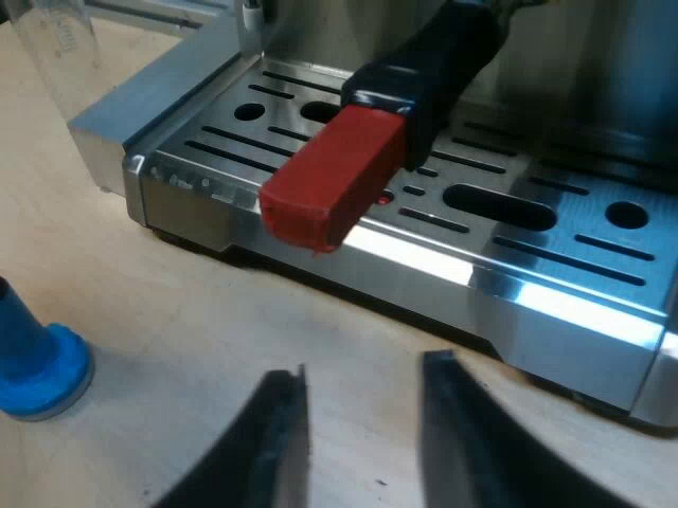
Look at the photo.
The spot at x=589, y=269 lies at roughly 11.3 inches from the camera.
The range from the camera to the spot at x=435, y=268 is 11.7 inches.
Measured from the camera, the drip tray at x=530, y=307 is 10.9 inches away.
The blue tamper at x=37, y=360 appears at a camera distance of 12.3 inches.
